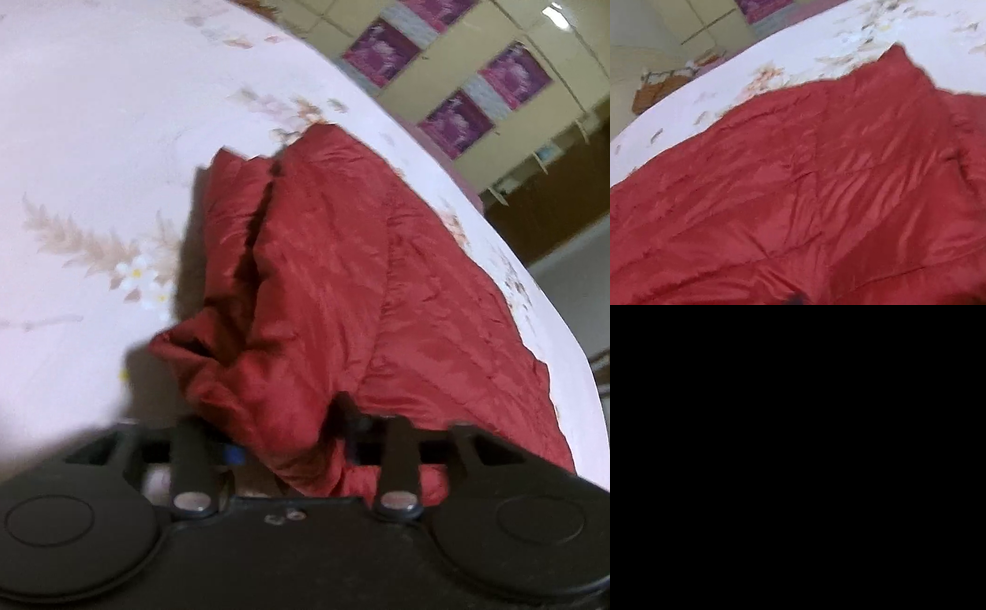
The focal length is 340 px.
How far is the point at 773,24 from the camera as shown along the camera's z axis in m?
2.544

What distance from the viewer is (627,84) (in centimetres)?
191.3

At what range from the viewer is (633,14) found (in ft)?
7.120

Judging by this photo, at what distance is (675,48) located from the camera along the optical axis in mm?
2537

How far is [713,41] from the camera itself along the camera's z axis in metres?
2.614

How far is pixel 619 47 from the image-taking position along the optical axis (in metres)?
1.934

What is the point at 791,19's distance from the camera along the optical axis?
202.1cm

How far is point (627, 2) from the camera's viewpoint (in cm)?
213.6
